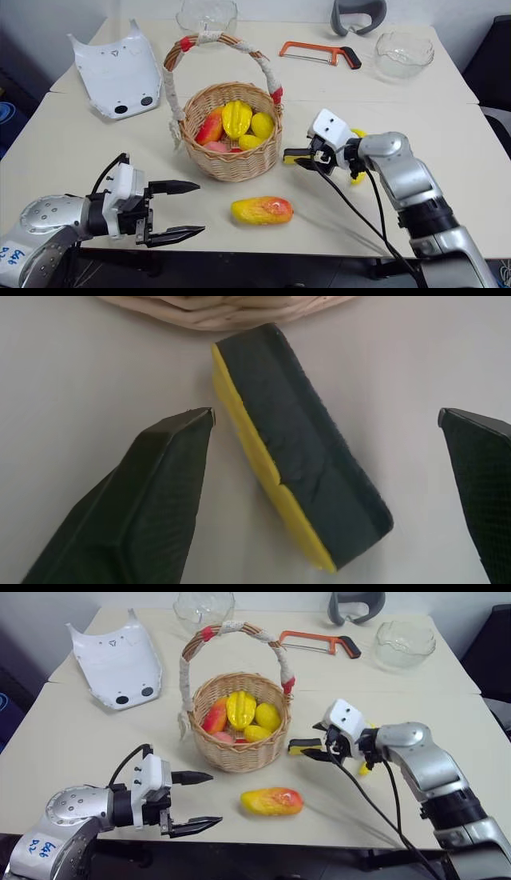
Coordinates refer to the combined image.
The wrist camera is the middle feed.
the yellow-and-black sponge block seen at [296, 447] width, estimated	3 centimetres
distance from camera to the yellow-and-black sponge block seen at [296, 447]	11 centimetres
